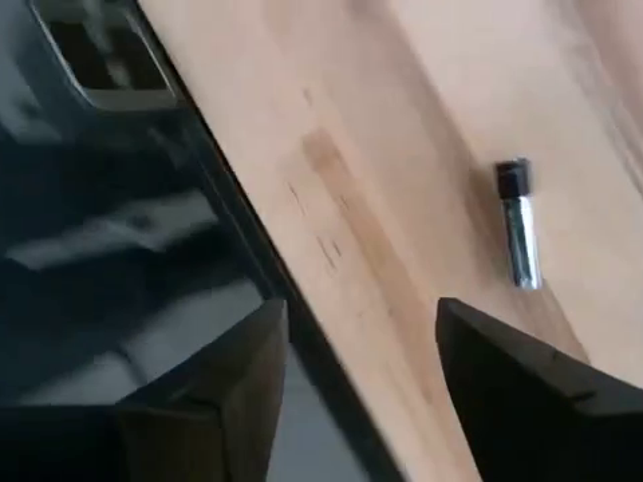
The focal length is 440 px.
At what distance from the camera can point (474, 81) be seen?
0.481 ft

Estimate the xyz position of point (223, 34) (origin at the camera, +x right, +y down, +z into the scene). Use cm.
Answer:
(-4.3, -9.0, 18.8)

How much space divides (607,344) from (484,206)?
0.06m

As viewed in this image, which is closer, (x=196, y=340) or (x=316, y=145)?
(x=316, y=145)

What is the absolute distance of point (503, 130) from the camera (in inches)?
5.76

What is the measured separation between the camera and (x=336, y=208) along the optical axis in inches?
7.22

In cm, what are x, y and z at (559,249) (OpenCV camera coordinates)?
(8.1, 0.3, 14.7)

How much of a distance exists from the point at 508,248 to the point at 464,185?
1.08 inches

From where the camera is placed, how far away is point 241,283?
0.22m

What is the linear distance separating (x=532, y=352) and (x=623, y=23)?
4.32 inches

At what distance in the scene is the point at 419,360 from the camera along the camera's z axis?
0.601ft

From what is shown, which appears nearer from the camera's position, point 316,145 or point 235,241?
point 316,145

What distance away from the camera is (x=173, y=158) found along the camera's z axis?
0.21 metres

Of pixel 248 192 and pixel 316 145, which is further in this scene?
pixel 248 192

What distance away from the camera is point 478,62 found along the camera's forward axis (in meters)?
0.14

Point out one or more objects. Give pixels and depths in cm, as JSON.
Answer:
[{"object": "small silvery cylindrical battery", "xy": [517, 241], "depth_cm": 15.0}]

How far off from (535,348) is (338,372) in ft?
0.46

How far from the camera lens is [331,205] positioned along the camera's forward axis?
0.604ft
